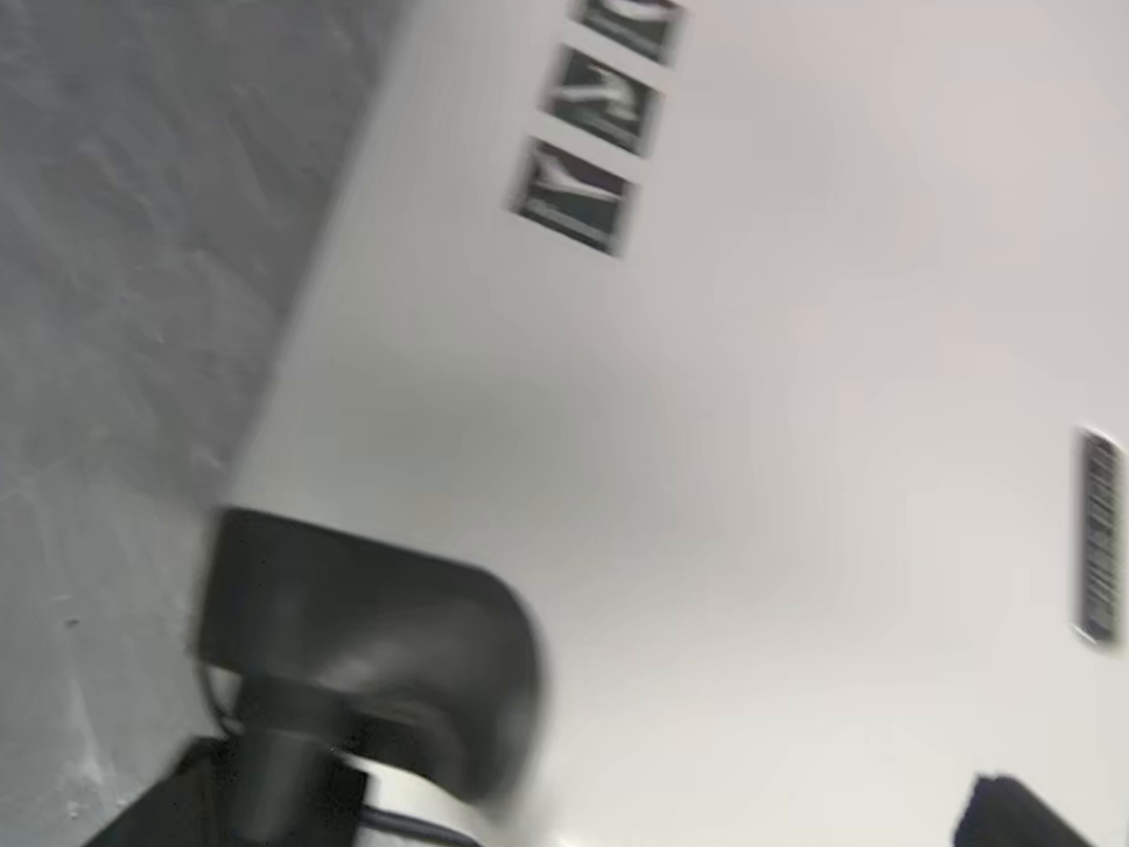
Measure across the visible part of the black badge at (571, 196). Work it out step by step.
True size ≈ 2.5 cm
Edges: (523, 175), (622, 219)
Size in pixels = √((622 − 523)² + (219 − 175)²) = 108 px
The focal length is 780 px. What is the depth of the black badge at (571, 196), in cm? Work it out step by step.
Distance from the camera = focal length × true size / size in pixels = 780 × 2.5 / 108 = 18.1 cm
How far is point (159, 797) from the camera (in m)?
0.088
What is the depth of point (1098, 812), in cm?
18.5
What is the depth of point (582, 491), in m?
0.160
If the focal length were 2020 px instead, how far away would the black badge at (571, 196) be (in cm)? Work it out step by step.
Distance from the camera = focal length × true size / size in pixels = 2020 × 2.5 / 108 = 46.8 cm
